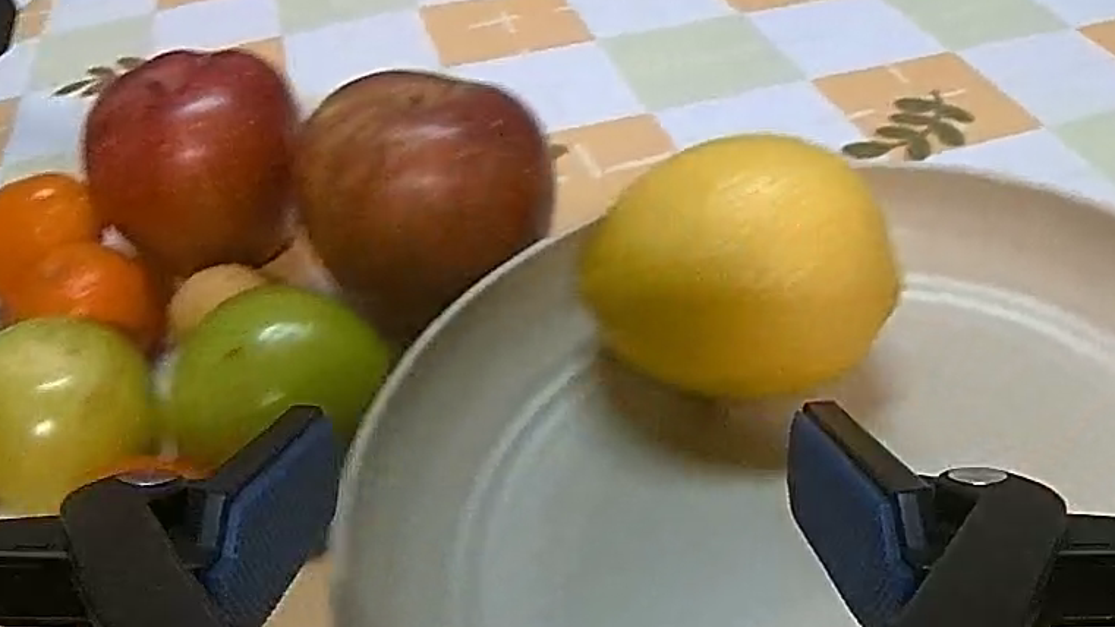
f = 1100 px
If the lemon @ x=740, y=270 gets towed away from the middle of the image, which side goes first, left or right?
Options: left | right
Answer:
right
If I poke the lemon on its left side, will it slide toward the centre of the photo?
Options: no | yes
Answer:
no
